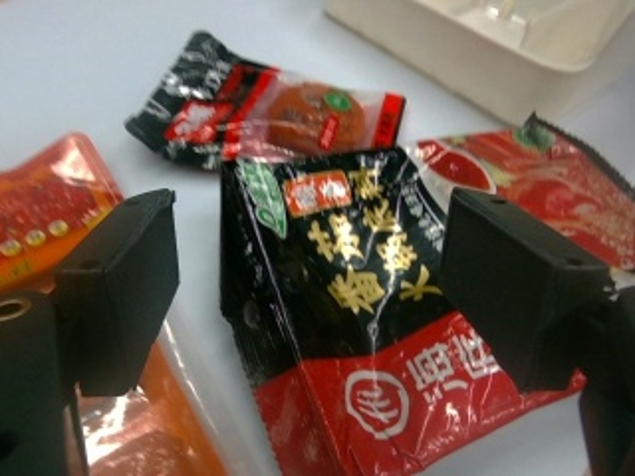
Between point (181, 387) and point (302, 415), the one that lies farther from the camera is point (181, 387).
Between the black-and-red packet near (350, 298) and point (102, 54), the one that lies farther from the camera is point (102, 54).
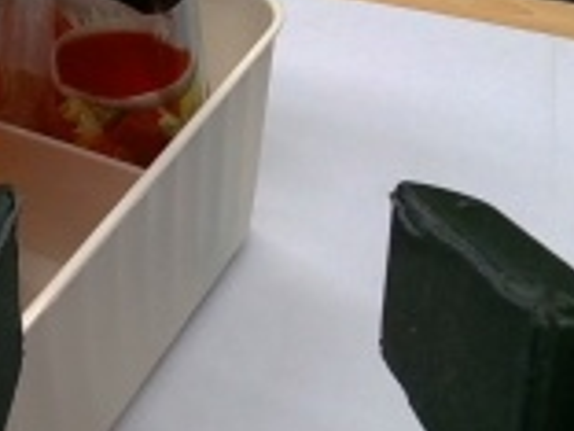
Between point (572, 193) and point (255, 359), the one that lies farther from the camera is point (572, 193).
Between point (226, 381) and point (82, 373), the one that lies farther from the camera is point (226, 381).
